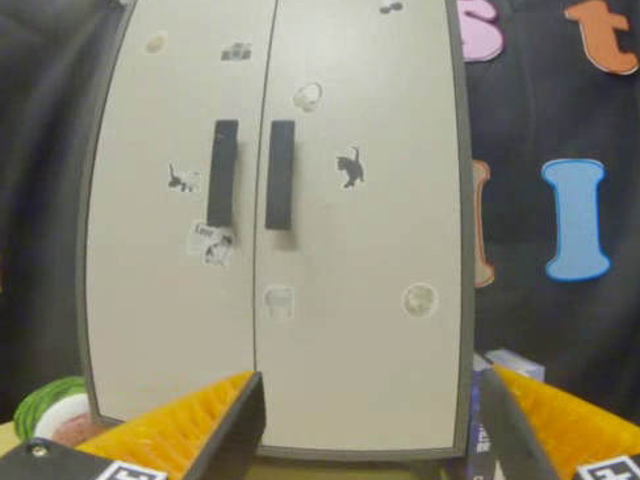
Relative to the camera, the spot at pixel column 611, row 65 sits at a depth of 79.6 cm.
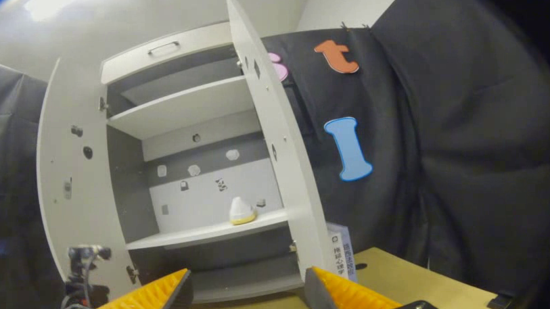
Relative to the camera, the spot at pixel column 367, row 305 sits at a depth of 7.9 cm.
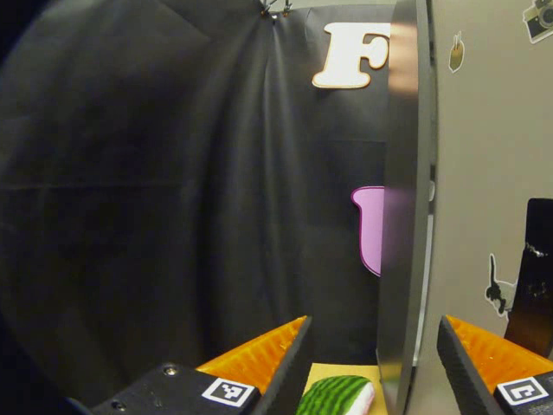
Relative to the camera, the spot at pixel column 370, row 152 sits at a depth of 73.8 cm.
